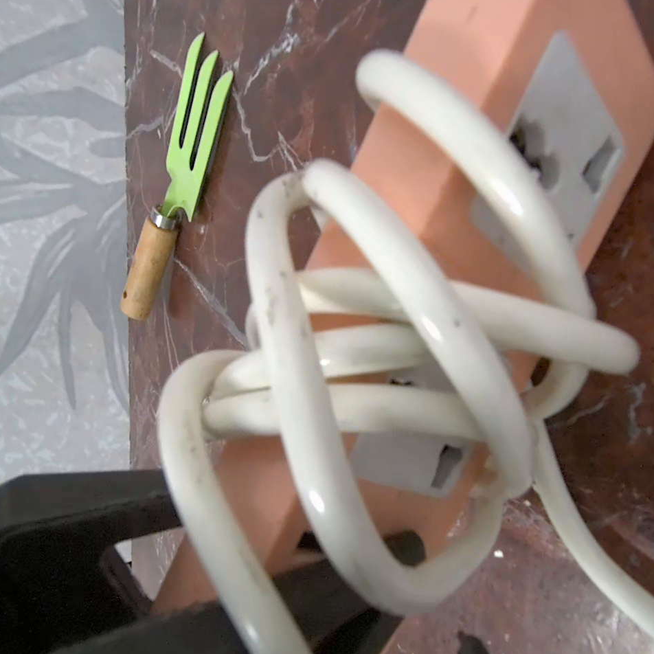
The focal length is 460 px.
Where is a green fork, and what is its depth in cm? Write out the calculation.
Location: (196, 125)
Endpoints: (142, 319), (215, 50)
Span in pixels = √((215 − 142)² + (319 − 50)²) = 279 px
Real span ≈ 18.5 cm
Distance from the camera = focal length × real span ÷ span in pixels = 460 × 18.5 ÷ 279 = 30.5 cm
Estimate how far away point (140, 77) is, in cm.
38.5
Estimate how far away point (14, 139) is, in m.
0.414
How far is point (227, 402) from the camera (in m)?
0.085
